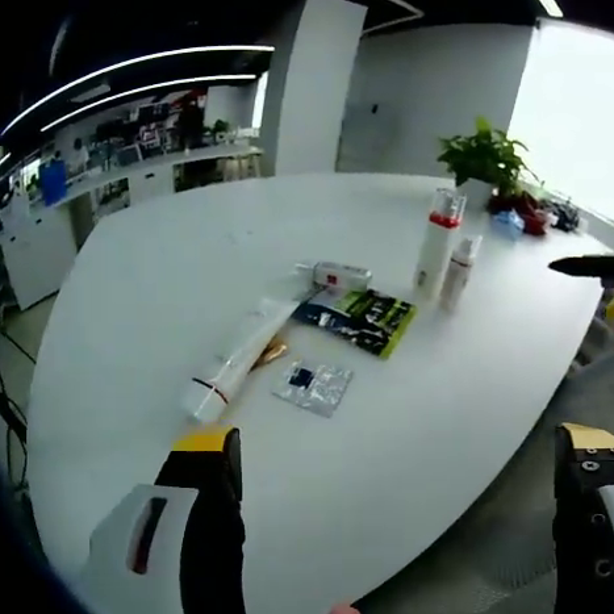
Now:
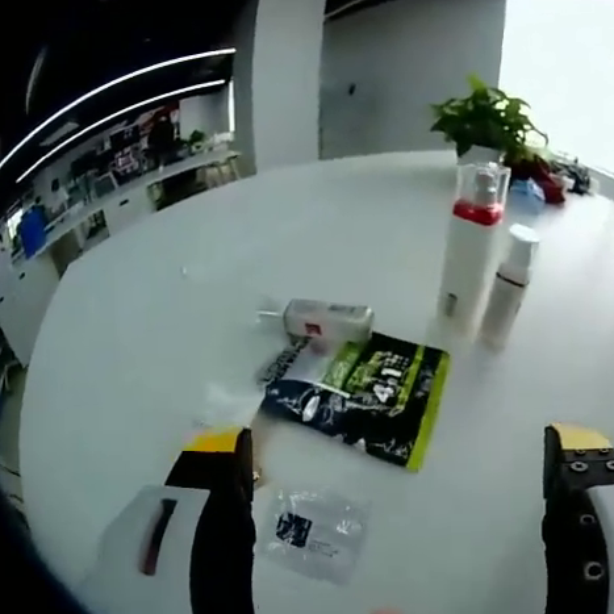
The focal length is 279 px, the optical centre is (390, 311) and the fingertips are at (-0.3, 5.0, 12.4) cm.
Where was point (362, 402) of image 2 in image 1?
[357, 321]
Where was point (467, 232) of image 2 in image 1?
[436, 232]
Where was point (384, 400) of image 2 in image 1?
[371, 322]
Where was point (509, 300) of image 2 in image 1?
[458, 276]
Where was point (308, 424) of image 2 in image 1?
[321, 327]
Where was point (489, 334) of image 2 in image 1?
[444, 298]
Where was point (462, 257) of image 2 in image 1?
[431, 248]
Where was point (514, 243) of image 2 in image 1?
[464, 240]
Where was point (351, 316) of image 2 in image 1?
[358, 273]
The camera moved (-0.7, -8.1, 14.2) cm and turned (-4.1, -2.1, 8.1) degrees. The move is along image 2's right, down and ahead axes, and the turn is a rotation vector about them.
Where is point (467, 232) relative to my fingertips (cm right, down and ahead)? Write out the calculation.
Match in image 1: (436, 232)
Lens distortion: too large to triangulate
Estimated depth ≈ 21.7 cm
Right of the camera ≈ 6.3 cm
Down from the camera ≈ -6.6 cm
From the fingertips = (right, down, depth) − fingertips = (6.3, -6.6, 21.7) − (-0.3, 5.0, 12.4) = (6.6, -11.6, 9.3) cm
Would closing now pinch that exact spot? no
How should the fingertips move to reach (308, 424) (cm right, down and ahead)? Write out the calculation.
Match in image 1: (321, 327)
Lens distortion: too large to triangulate
Estimated depth ≈ 19.3 cm
Right of the camera ≈ -6.3 cm
Down from the camera ≈ 8.5 cm
From the fingertips = (right, down, depth) − fingertips = (-6.3, 8.5, 19.3) − (-0.3, 5.0, 12.4) = (-6.0, 3.5, 6.9) cm
Would closing now pinch that exact spot? no
